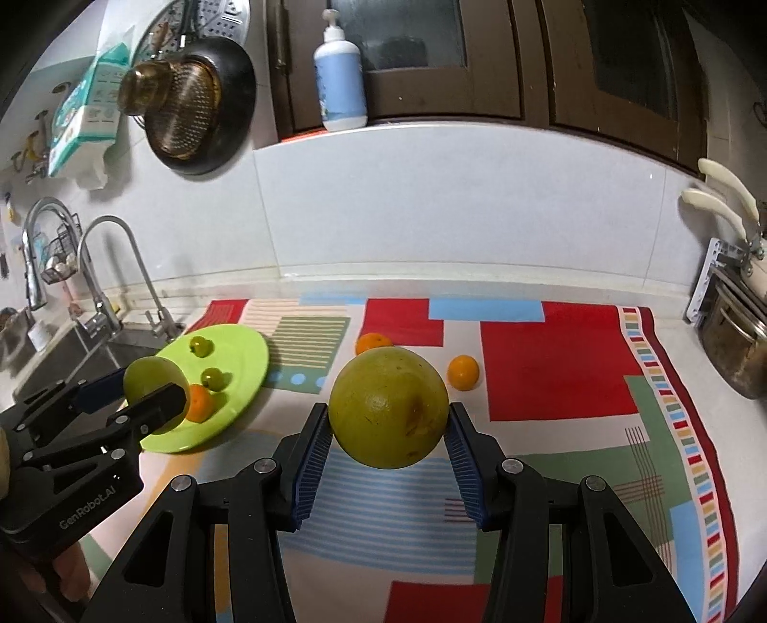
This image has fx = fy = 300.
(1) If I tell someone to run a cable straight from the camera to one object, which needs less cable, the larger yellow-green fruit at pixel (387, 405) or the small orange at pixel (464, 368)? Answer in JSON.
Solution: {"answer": "the larger yellow-green fruit"}
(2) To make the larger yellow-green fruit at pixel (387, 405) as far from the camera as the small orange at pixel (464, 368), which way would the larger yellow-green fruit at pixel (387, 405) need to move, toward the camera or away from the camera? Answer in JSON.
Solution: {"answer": "away from the camera"}
